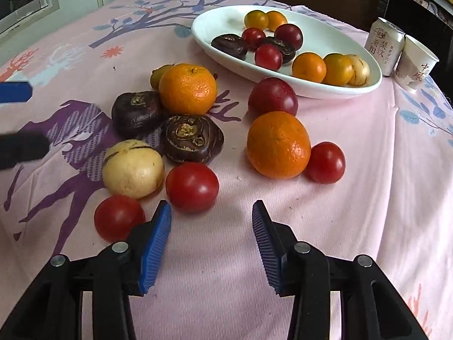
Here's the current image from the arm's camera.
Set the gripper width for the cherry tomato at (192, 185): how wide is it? Around 3.0 cm, I'd say.
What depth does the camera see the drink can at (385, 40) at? 22.6 cm.
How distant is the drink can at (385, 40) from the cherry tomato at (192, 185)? Around 35.3 cm.
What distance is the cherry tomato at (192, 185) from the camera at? The depth is 11.7 cm.
